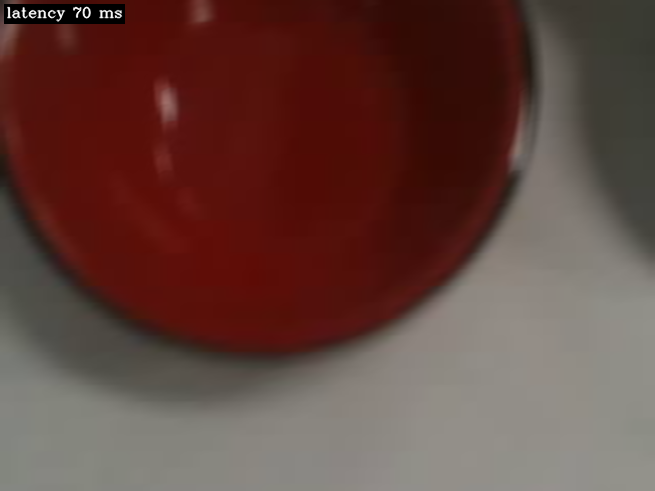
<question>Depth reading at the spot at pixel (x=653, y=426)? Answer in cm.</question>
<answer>38.0 cm.</answer>
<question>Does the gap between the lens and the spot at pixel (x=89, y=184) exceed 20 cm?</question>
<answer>Yes.</answer>
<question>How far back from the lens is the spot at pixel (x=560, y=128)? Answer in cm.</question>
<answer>39.4 cm.</answer>
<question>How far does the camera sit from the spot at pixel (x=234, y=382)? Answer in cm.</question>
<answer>38.9 cm.</answer>
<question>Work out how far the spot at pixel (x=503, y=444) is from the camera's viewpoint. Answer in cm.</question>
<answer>38.2 cm.</answer>
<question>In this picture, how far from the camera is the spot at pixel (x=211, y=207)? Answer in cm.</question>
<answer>38.7 cm.</answer>
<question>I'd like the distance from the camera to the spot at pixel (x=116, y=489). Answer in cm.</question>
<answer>38.6 cm.</answer>
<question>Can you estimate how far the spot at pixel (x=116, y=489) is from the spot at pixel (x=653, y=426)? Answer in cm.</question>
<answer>16.7 cm.</answer>
